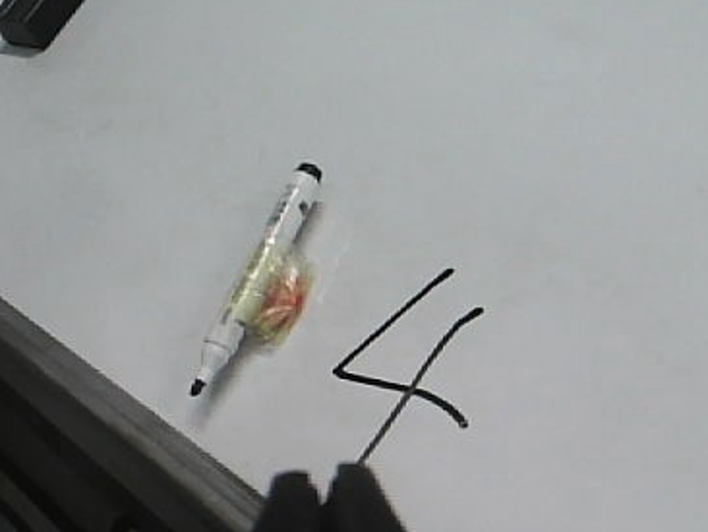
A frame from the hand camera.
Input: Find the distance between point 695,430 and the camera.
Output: about 0.340 m
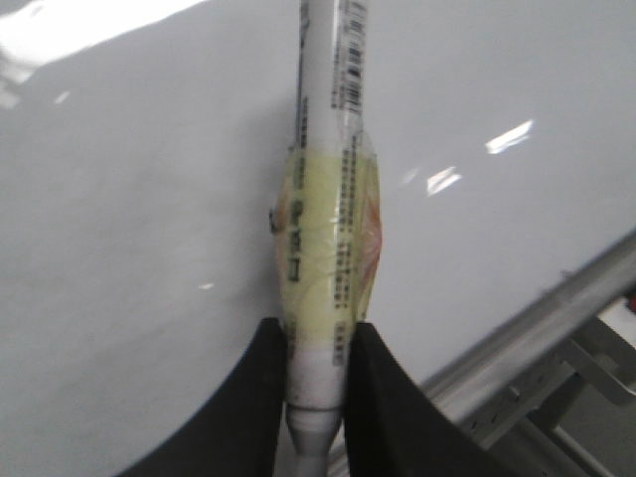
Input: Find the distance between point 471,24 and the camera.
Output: about 0.187 m
